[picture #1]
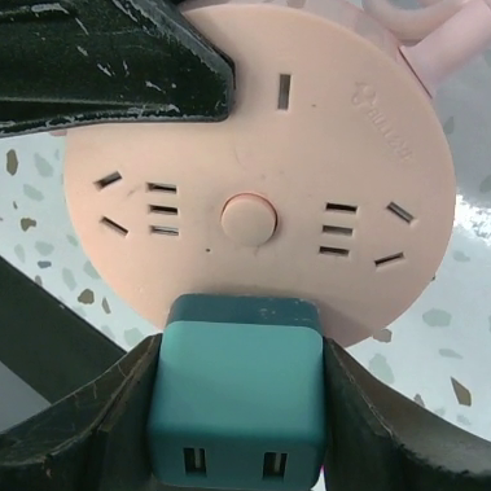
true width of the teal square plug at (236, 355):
3.9 cm
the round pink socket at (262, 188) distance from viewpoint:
12.6 cm
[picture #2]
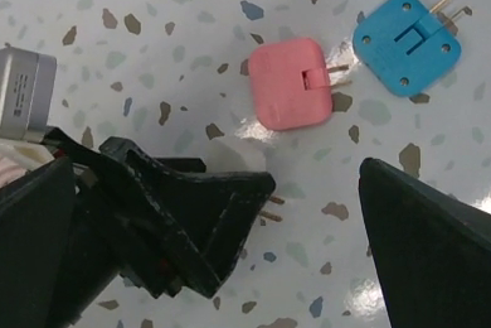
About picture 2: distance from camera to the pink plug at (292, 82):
36.5 cm
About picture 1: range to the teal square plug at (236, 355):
12.1 cm
